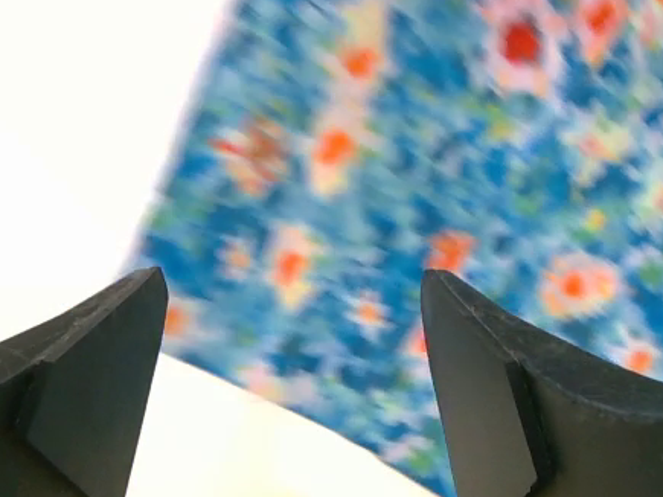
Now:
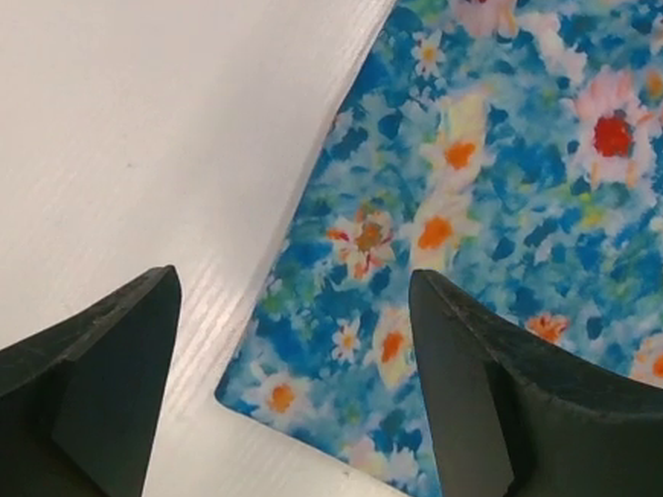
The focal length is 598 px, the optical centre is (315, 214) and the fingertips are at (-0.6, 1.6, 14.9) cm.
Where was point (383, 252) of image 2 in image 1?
[278, 166]
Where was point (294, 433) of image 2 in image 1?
[188, 359]
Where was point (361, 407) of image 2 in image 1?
[257, 329]
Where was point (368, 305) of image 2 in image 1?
[263, 223]
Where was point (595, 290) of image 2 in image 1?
[503, 207]
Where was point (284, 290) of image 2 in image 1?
[171, 208]
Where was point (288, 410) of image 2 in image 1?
[180, 334]
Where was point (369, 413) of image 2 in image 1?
[265, 335]
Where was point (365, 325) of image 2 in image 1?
[260, 245]
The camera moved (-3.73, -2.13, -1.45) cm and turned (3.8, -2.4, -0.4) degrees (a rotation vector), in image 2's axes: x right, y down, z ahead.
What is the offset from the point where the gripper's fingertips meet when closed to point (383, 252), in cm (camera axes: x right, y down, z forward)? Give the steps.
In image 1: (278, 166)
Lens distortion: small
With the camera's turn undone = (278, 166) rotated by (-3.8, 2.4, 0.4) degrees = (303, 206)
Parallax in x = 303 − 383 = -80 px
Pixels from centre = 303 − 315 = -12 px
Depth = (focal length × move right − pixels from centre × move ahead) / parallax = (598 × (-3.73) − (-12) × (-1.45)) / (-80) = (-2230.54 − 17.4) / (-80) = -2247.94 / (-80) = 28.1 cm
Right of the camera = (x − centre x) × depth / focal length = (383 − 315) × 28.1 / 598 = 3.2 cm
Down from the camera = (y − centre y) × depth / focal length = (252 − 214) × 28.1 / 598 = 1.8 cm
From the fingertips = (right, down, depth) − fingertips = (3.2, 1.8, 28.1) − (-0.6, 1.6, 14.9) = (3.8, 0.2, 13.2) cm
If I closed now, would that point be between the fingertips? no
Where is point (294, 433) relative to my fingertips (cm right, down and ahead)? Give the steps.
In image 1: (188, 359)
Lens distortion: small
With the camera's turn undone = (188, 359) rotated by (-3.8, 2.4, 0.4) degrees = (211, 400)
Parallax in x = 211 − 294 = -83 px
Pixels from centre = 211 − 315 = -104 px
Depth = (focal length × move right − pixels from centre × move ahead) / parallax = (598 × (-3.73) − (-104) × (-1.45)) / (-83) = (-2230.54 − 150.8) / (-83) = -2381.34 / (-83) = 28.7 cm
Right of the camera = (x − centre x) × depth / focal length = (294 − 315) × 28.7 / 598 = -1.0 cm
Down from the camera = (y − centre y) × depth / focal length = (433 − 214) × 28.7 / 598 = 10.5 cm
From the fingertips = (right, down, depth) − fingertips = (-1.0, 10.5, 28.7) − (-0.6, 1.6, 14.9) = (-0.4, 8.9, 13.8) cm
If I closed now, would that point be between the fingertips? no
